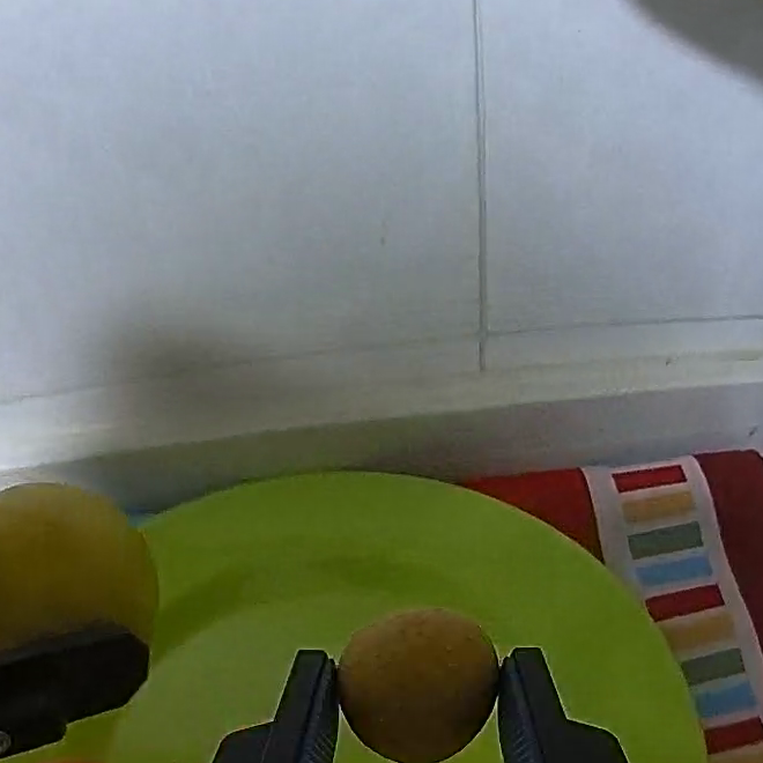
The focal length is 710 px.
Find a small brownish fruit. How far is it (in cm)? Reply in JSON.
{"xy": [419, 683], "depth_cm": 10.4}
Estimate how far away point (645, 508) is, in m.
0.245
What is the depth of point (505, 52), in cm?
18.0
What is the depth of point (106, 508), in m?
0.150
